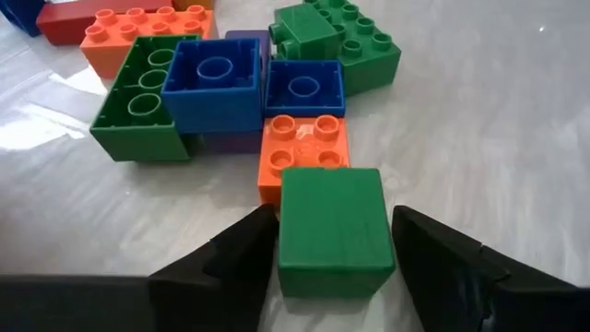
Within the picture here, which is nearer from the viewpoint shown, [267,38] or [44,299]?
[44,299]

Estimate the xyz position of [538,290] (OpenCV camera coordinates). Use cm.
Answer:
(4.1, 2.1, 5.1)

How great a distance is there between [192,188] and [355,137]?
0.07 m

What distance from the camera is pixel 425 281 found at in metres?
0.08

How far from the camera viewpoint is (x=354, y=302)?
9.6 centimetres

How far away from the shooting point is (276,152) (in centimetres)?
10.3

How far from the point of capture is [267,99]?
11.8 centimetres

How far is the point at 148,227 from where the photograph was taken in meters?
0.11

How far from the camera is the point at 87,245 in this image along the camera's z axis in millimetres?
108

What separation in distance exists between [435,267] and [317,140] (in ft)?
0.18

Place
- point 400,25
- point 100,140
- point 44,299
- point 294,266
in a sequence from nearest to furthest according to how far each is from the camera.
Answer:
point 44,299 → point 294,266 → point 100,140 → point 400,25

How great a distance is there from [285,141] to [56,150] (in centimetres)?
10.7

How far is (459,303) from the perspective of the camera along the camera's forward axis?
0.215ft

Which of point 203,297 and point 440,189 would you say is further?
point 440,189

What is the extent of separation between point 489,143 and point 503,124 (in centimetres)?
1.6

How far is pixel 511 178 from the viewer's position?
0.12 m

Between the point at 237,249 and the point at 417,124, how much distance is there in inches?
4.25

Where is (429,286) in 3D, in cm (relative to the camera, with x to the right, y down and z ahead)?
(3.5, 3.1, 7.8)

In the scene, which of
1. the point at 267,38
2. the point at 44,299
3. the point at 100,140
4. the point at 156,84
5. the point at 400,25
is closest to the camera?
the point at 44,299

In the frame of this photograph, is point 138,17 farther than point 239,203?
Yes

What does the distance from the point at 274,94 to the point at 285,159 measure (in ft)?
0.11

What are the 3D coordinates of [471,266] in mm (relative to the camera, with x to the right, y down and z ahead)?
(37, 20, 62)

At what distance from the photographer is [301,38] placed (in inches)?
5.06
